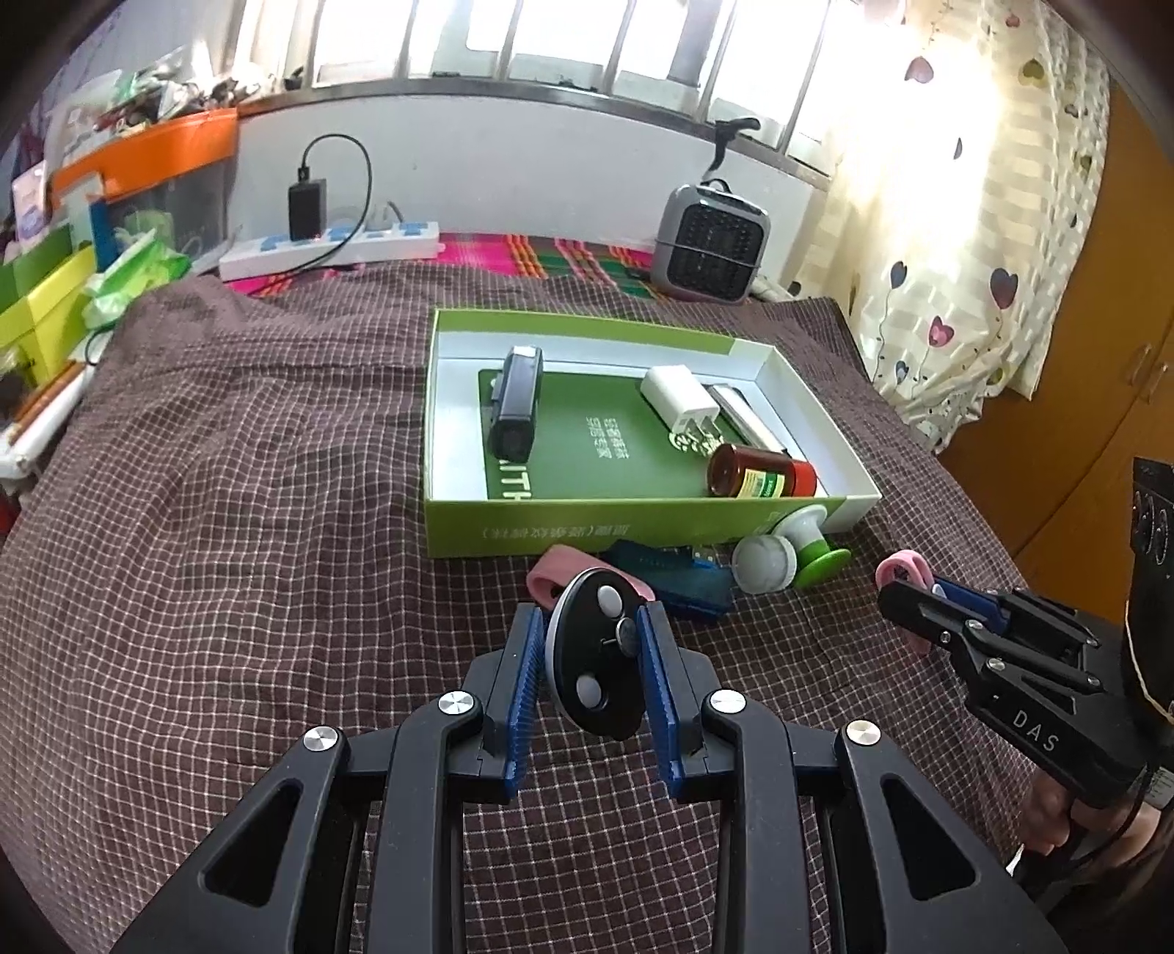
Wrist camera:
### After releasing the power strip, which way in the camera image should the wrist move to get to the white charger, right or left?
right

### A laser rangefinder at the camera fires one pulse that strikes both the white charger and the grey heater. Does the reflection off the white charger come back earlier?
yes

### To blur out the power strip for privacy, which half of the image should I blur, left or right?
left

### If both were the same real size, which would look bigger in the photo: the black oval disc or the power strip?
the black oval disc

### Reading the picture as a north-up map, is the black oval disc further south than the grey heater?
yes

